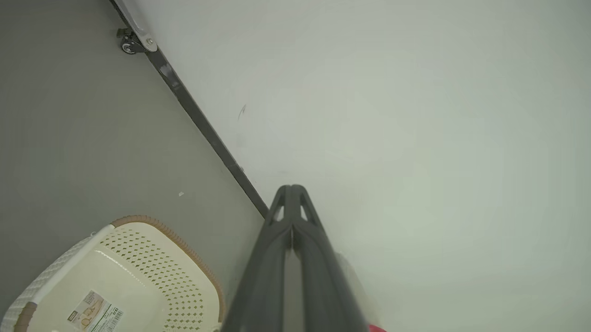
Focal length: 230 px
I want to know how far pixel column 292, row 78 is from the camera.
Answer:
About 613 millimeters from the camera.
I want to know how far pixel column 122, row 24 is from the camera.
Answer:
About 566 millimeters from the camera.
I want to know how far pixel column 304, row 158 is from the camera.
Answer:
About 754 millimeters from the camera.
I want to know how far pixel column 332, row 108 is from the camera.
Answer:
About 644 millimeters from the camera.
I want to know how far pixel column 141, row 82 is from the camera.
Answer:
About 580 millimeters from the camera.
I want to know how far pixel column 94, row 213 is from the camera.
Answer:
About 402 millimeters from the camera.
